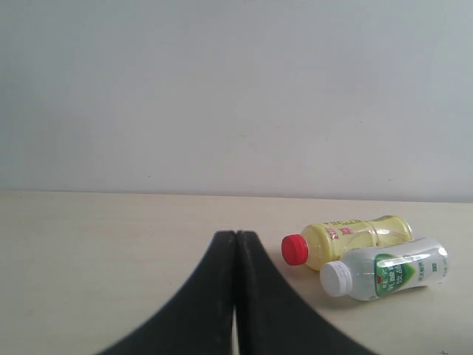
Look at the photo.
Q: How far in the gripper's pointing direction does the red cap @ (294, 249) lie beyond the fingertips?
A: Only counting the approach direction, the red cap @ (294, 249) is forward of the fingertip plane by 317 mm.
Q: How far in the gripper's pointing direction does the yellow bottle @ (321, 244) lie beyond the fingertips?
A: Only counting the approach direction, the yellow bottle @ (321, 244) is forward of the fingertip plane by 318 mm.
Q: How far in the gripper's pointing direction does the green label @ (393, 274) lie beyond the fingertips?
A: Only counting the approach direction, the green label @ (393, 274) is forward of the fingertip plane by 269 mm.
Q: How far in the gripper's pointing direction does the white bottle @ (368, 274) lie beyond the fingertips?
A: Only counting the approach direction, the white bottle @ (368, 274) is forward of the fingertip plane by 260 mm.
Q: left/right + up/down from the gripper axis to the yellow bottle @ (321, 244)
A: The in-plane displacement from the gripper axis to the yellow bottle @ (321, 244) amounts to 114 mm right and 204 mm down.
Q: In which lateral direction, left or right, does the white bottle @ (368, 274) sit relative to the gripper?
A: The lateral correction needed for the white bottle @ (368, 274) is to the right.
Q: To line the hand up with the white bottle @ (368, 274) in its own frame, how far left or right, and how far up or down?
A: To center the white bottle @ (368, 274) on the tool axis, the gripper moves 157 mm right and 207 mm down.
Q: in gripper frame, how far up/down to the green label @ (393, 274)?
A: For the arm to point straight at the green label @ (393, 274), its up/down shift in gripper coordinates is 213 mm down.
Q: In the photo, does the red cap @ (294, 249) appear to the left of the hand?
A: Nope.
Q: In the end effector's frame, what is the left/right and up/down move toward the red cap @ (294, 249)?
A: The in-plane displacement from the gripper axis to the red cap @ (294, 249) amounts to 78 mm right and 212 mm down.
